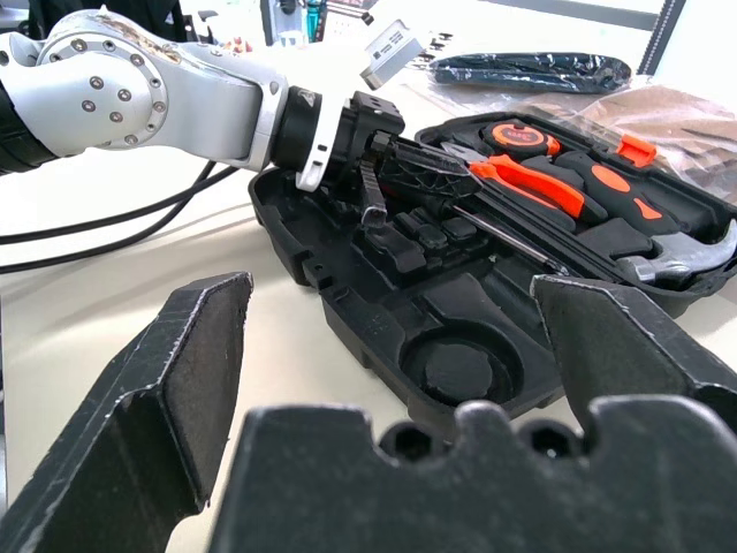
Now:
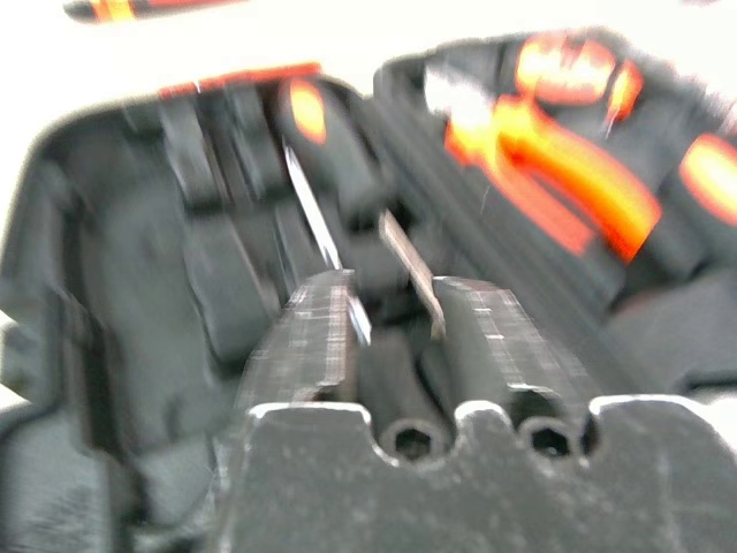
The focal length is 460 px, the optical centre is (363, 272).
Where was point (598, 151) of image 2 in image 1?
[548, 174]
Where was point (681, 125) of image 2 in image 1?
[586, 158]
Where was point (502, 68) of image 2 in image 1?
[484, 140]
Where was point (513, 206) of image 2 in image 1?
[516, 200]
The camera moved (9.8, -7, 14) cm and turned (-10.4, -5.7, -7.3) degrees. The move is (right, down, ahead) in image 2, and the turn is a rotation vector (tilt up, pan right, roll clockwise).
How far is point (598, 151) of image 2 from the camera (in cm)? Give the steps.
In image 1: (548, 174)
Lens distortion: small
Corrected for the turn = (548, 174) rotated by (10.4, 5.7, 7.3) degrees = (634, 106)
Disparity in y = 106 - 151 = -45 px
Pixels from centre = 106 - 272 = -166 px
Depth = (focal length × move down - pixels from centre × move ahead) / disparity = (460 × (-7) - (-166) × 14) / (-45) = (-3220 - (-2324)) / (-45) = -896 / (-45) = 19.9 cm
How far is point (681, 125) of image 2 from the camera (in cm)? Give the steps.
In image 1: (586, 158)
Lens distortion: small
Corrected for the turn = (586, 158) rotated by (10.4, 5.7, 7.3) degrees = (682, 91)
Disparity in y = 91 - 125 = -34 px
Pixels from centre = 91 - 272 = -181 px
Depth = (focal length × move down - pixels from centre × move ahead) / disparity = (460 × (-7) - (-181) × 14) / (-34) = (-3220 - (-2534)) / (-34) = -686 / (-34) = 20.2 cm
